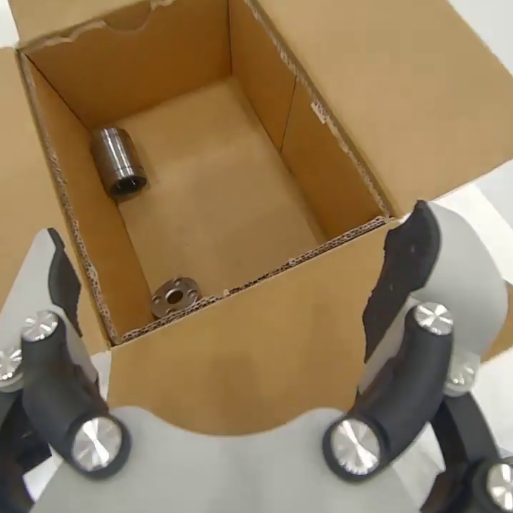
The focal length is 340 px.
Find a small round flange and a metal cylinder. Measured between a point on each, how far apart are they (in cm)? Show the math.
Small round flange: pixel (176, 294), depth: about 38.5 cm
Metal cylinder: pixel (119, 161), depth: about 40.0 cm
Gap across the image: about 16.7 cm
Depth gap = 40.0 - 38.5 = 1.5 cm
Total distance = sqrt(gap across the image^2 + depth gap^2) = sqrt(16.7^2 + 1.5^2) = 16.8 cm
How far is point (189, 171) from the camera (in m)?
0.443
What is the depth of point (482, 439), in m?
0.069
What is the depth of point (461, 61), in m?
0.249
